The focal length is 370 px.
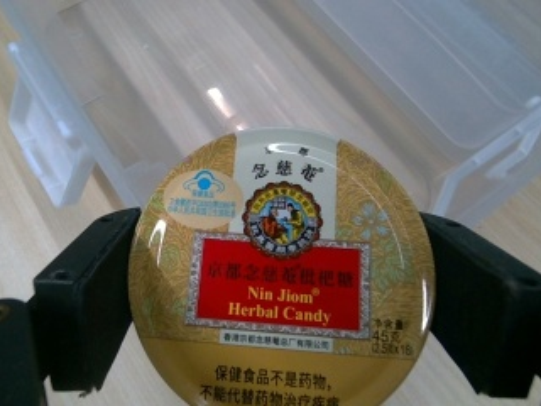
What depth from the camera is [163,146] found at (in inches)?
10.32

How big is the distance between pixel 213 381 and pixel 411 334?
4.1 centimetres

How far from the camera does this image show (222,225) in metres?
0.08

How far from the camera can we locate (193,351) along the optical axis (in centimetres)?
7.4

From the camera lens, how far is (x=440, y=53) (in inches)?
12.60

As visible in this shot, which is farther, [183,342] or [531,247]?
[531,247]

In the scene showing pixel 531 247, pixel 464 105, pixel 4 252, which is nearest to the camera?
pixel 4 252

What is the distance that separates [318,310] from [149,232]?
0.129 ft

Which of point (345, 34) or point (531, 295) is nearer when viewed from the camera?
point (531, 295)

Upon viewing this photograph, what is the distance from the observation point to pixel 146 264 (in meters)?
0.08

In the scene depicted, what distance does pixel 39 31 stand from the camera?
0.28 metres

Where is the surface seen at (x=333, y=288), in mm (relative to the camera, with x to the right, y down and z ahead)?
(13, 18, 77)

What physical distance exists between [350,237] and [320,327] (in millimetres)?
19

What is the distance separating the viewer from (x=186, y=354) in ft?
0.24

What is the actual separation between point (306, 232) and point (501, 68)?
0.33 metres

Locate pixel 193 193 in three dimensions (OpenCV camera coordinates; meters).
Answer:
(-0.017, -0.002, 0.080)

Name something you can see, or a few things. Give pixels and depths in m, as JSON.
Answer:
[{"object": "round candy tin", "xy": [281, 269], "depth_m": 0.077}]

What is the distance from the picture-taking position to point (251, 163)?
0.08m
